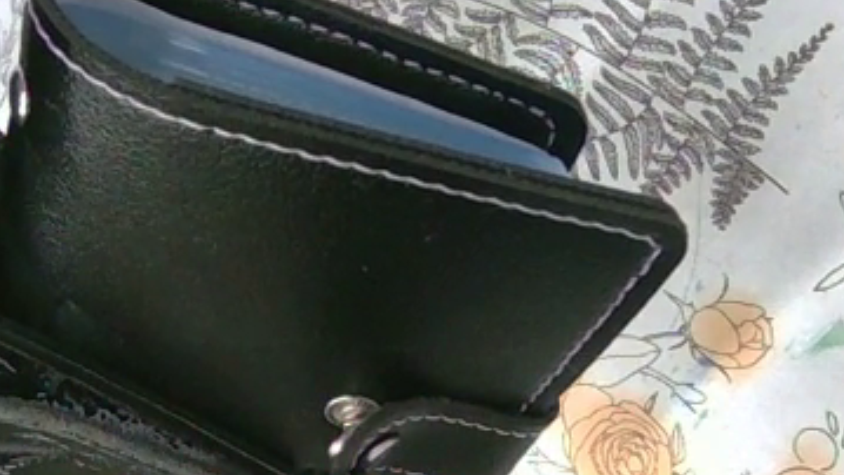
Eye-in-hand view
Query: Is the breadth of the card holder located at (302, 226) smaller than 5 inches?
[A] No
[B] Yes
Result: B
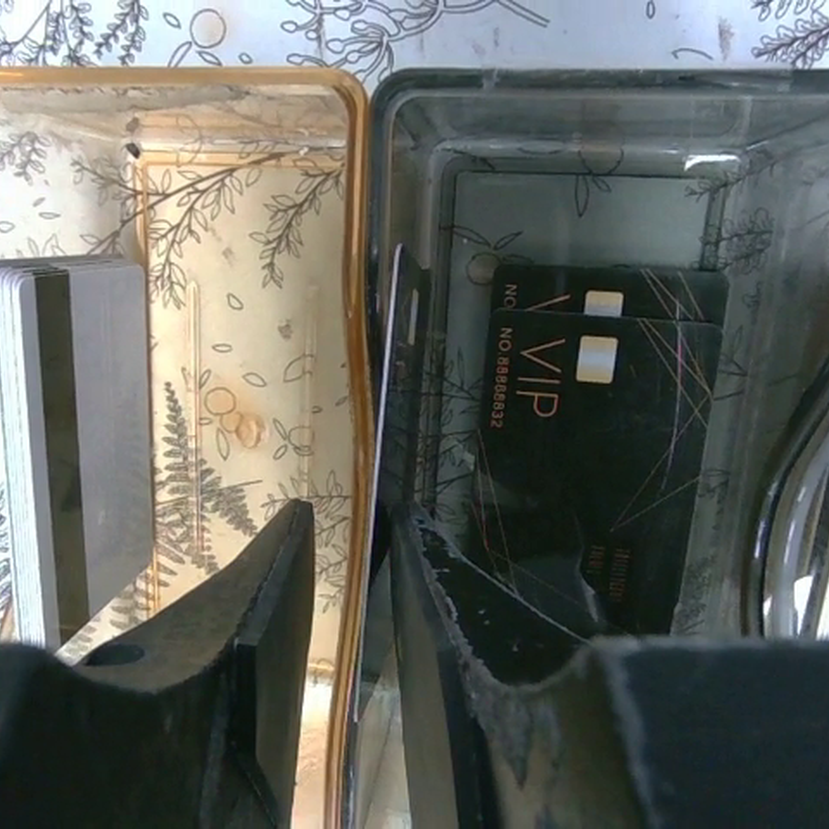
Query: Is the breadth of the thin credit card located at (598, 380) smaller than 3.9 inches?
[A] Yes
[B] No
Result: A
